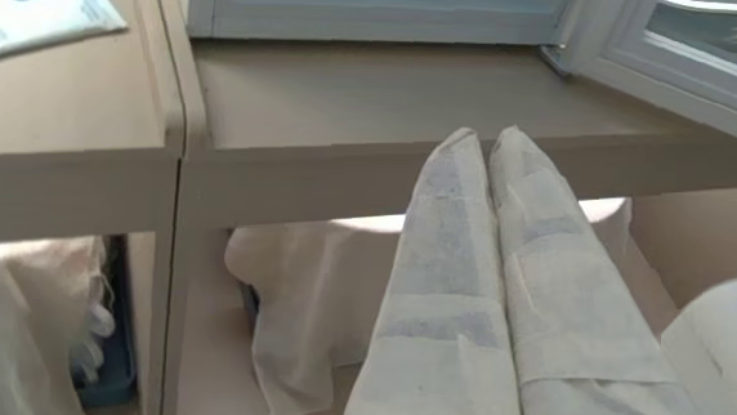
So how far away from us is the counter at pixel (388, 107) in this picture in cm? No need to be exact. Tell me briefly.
The camera sees the counter at pixel (388, 107) at a depth of 73 cm.

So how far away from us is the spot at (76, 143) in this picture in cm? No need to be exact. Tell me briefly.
The camera sees the spot at (76, 143) at a depth of 62 cm.

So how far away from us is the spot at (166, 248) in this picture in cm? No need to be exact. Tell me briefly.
The camera sees the spot at (166, 248) at a depth of 74 cm.

